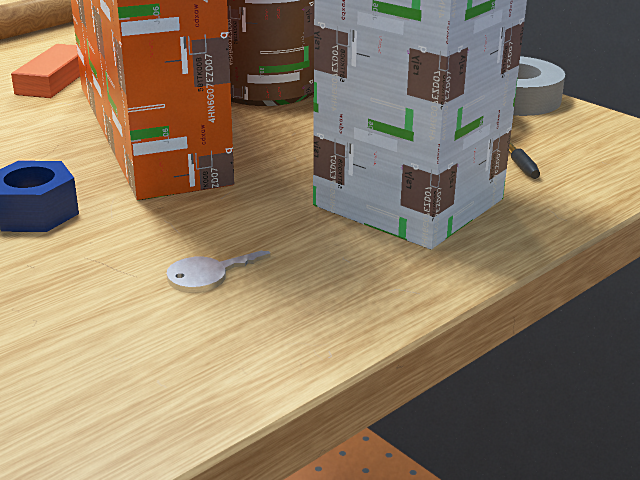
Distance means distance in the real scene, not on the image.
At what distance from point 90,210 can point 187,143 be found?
0.196 feet

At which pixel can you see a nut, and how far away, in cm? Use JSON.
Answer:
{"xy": [38, 200], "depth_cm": 44.0}

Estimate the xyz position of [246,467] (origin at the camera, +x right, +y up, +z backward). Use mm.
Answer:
(-26, -80, -325)

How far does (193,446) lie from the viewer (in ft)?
1.041

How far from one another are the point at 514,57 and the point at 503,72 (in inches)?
0.43

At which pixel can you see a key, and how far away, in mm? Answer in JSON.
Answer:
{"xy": [206, 271], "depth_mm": 412}

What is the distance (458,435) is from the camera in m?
1.318

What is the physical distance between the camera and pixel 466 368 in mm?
1258

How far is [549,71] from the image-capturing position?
60.4 centimetres

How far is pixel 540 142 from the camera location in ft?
1.804

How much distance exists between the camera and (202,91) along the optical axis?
0.463 meters

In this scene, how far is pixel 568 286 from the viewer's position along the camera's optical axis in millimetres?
445

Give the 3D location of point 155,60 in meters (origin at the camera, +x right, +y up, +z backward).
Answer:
(-0.079, 0.087, -0.447)

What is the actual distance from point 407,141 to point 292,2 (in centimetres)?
18.4

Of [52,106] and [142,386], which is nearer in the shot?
[142,386]

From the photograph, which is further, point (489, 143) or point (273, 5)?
point (273, 5)

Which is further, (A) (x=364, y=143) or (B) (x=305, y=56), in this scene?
(B) (x=305, y=56)

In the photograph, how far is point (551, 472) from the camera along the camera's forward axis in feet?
3.942

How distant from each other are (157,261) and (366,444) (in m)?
1.079
